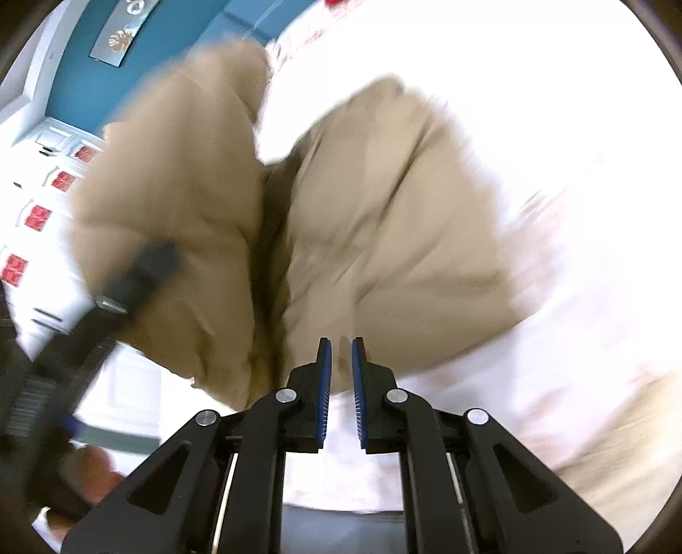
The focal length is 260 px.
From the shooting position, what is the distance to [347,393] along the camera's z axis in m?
0.20

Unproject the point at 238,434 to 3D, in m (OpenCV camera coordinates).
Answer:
(-0.030, 0.046, 0.062)

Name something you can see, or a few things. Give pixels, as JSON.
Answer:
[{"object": "jacket", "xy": [362, 238]}]

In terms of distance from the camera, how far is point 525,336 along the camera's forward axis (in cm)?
12.3

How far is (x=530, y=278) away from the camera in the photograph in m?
0.13

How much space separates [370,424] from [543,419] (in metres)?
0.12

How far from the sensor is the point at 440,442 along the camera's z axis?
0.05 meters

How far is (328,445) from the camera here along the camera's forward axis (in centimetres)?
19.5

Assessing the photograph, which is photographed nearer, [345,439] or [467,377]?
[467,377]

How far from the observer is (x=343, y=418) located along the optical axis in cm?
19.4

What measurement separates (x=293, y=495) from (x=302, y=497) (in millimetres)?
16

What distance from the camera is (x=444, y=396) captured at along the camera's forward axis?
0.14m

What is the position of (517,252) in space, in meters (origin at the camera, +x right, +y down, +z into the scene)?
(0.112, -0.016, 0.140)

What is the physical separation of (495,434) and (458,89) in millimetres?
307

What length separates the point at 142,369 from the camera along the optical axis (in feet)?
3.42

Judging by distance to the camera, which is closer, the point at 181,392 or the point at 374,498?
the point at 374,498

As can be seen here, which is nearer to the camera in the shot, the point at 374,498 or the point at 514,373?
the point at 514,373

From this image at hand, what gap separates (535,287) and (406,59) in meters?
0.39
